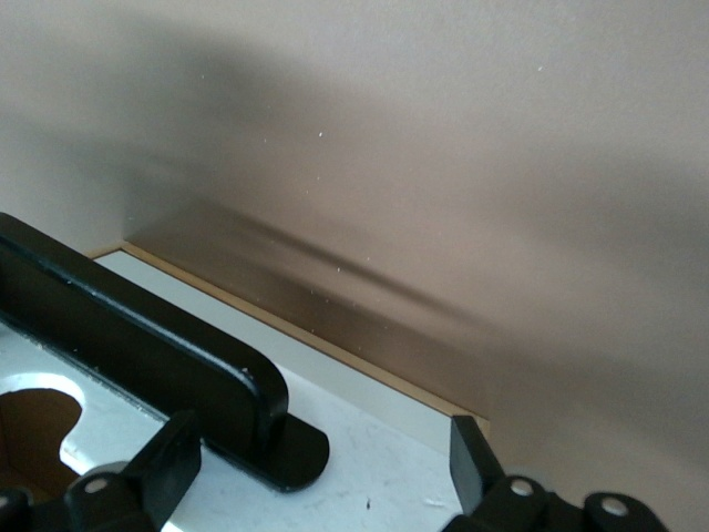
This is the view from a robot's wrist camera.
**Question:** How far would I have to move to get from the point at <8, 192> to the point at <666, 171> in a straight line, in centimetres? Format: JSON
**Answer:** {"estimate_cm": 53.9}

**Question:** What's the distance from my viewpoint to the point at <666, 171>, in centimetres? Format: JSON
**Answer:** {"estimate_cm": 20.2}

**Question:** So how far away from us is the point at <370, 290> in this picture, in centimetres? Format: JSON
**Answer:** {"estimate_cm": 29.2}

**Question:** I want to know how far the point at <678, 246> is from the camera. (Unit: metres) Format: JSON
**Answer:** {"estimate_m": 0.211}

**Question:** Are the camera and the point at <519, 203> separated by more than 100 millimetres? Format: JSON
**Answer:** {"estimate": true}

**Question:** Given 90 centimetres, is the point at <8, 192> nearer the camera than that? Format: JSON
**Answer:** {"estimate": true}

